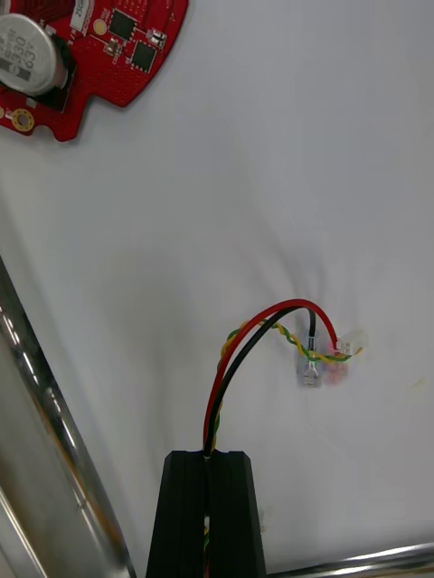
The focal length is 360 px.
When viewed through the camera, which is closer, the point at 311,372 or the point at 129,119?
the point at 129,119

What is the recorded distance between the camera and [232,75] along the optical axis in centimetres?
10.4

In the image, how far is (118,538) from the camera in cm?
15.7

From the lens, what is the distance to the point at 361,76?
0.10m

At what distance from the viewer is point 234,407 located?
0.454ft

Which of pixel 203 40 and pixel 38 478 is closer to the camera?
pixel 203 40

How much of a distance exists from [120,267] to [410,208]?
0.10 metres

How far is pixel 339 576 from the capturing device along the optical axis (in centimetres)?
15.8

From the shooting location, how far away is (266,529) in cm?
15.6

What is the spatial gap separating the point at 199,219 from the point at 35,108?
58 mm

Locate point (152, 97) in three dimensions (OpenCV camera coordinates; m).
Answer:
(-0.017, -0.057, 0.106)

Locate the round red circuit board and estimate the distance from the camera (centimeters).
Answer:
(82, 54), 9.8 centimeters

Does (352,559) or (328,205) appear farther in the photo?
(352,559)

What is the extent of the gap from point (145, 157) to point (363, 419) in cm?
12.6

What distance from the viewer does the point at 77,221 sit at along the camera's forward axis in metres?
0.12

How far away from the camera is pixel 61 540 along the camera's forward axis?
134 millimetres

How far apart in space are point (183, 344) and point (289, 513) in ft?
0.30

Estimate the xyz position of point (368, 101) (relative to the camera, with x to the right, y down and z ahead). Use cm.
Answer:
(4.8, -5.6, 10.6)
